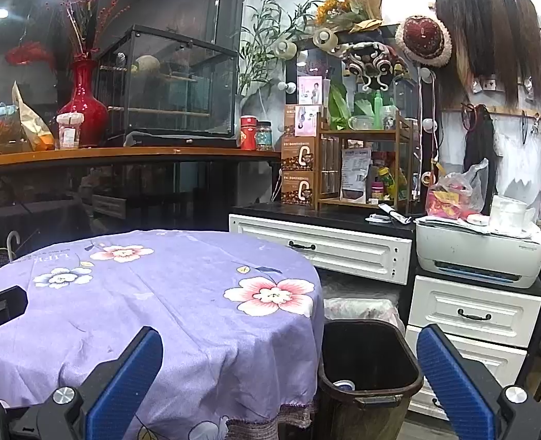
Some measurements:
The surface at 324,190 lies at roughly 55 inches from the camera.
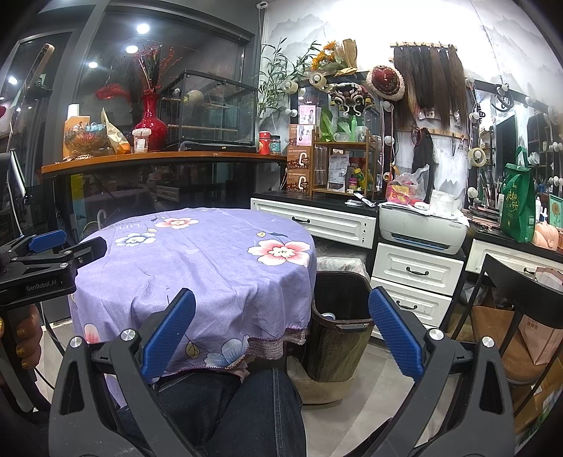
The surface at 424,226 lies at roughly 29 inches from the camera.
